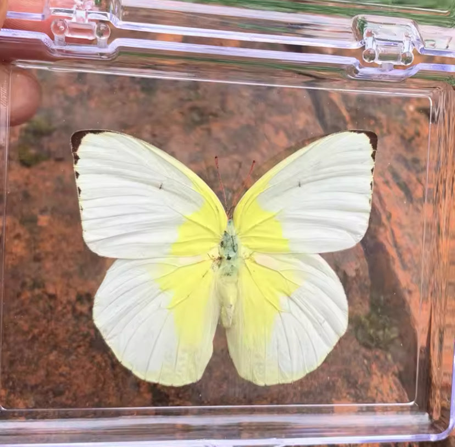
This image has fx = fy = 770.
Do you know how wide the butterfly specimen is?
around 2.2 inches
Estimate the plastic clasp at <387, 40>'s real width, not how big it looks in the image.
around 0.6 inches
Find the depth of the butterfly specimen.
around 6.2 inches
